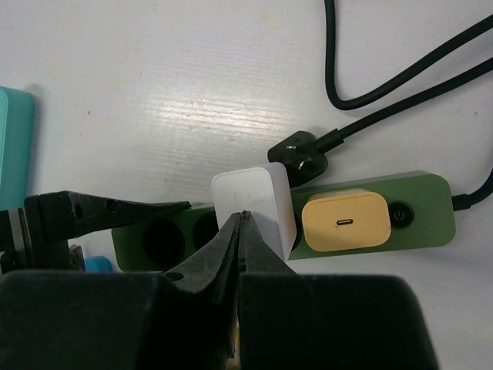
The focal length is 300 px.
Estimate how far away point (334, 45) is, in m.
0.219
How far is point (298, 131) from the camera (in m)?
0.222
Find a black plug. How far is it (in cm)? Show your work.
Pixel: (300, 152)
Edges: (295, 132), (320, 173)
Size in the image = sqrt((320 - 295)**2 + (173 - 132)**2) = 48 px
Actual size ~ 3.5 cm
Distance = focal length * actual size / size in the image = 300 * 3.5 / 48 = 21.9 cm
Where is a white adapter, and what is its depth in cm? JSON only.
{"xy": [259, 190], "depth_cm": 16.6}
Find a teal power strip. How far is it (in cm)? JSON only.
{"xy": [424, 190], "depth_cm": 18.3}
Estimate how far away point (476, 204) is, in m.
0.202
